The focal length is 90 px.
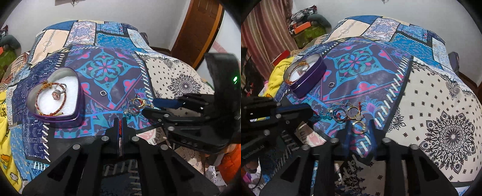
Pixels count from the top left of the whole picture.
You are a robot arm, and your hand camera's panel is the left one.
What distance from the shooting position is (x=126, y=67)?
19.5 cm

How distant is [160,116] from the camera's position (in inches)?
4.96

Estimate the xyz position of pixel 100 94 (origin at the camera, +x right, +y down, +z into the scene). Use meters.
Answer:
(-0.034, -0.005, 0.155)

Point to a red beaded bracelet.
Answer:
(120,125)

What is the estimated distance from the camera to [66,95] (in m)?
0.117

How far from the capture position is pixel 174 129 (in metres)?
0.089

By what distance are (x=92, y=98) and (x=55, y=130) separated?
3.22 inches

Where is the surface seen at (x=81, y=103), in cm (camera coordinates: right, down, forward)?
(-5.4, 0.9, 12.0)

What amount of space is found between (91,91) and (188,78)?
0.845 feet

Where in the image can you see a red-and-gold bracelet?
(40, 96)

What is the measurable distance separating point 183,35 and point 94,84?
2120mm

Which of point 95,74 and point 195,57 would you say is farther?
point 195,57

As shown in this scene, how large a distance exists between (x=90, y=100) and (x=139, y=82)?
10.7 centimetres

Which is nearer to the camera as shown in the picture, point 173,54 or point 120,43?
point 120,43

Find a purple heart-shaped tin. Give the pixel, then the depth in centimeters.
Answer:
(78, 104), 10.5 centimeters

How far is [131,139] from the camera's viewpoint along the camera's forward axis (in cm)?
7.6

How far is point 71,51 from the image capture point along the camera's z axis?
0.667 feet

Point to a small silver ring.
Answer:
[103,93]

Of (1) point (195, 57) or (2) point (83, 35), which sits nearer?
(2) point (83, 35)

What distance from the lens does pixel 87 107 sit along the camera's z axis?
137mm

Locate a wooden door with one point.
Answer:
[198, 27]

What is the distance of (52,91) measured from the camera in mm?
114
